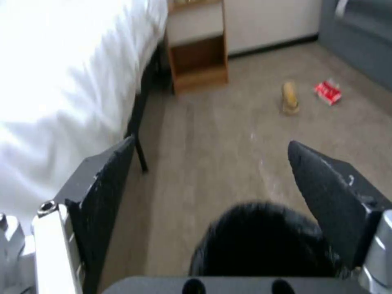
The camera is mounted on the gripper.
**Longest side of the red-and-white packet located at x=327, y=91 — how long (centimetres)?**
~14.7 cm

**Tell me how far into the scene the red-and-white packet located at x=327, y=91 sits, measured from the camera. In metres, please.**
~1.128 m

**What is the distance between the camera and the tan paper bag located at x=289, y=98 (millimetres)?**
~1078 mm

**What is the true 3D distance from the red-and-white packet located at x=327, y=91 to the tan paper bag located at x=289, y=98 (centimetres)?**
~24.9 cm

